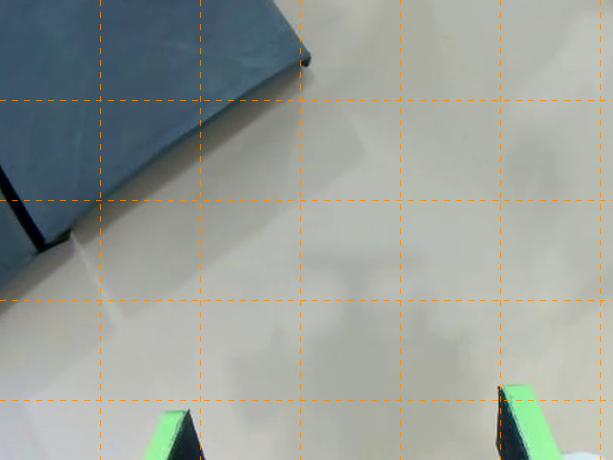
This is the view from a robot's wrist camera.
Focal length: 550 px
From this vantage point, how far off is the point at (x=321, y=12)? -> Its depth is about 405 millimeters.
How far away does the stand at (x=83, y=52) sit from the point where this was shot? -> It's about 333 millimeters away.
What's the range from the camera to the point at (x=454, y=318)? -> Its depth is about 370 millimeters.
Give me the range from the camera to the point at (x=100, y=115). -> Approximately 337 millimeters.
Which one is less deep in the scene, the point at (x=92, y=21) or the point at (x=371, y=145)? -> The point at (x=92, y=21) is closer.
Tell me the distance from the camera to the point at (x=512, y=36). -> 389 millimeters.
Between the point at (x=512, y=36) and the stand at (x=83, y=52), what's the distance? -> About 315 millimeters.
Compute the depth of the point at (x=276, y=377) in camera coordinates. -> The point at (x=276, y=377) sits about 377 millimeters away.
